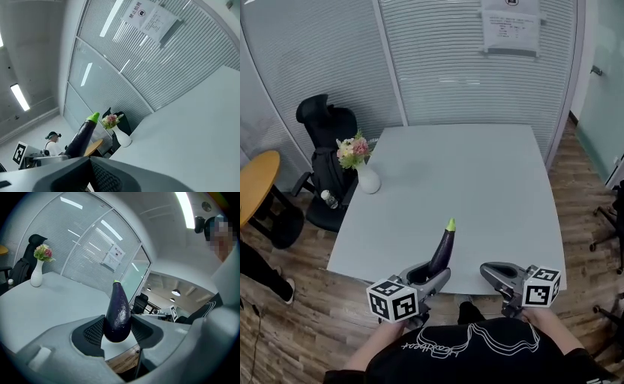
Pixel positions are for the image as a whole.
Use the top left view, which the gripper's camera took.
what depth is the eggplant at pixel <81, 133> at ~0.16 meters
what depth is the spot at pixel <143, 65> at ~1.03 meters
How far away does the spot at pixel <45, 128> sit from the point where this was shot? ~2.74 meters
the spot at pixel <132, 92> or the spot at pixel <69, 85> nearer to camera the spot at pixel <132, 92>
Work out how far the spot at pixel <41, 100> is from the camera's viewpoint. ~3.00 meters
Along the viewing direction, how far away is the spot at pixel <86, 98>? ~1.86 meters
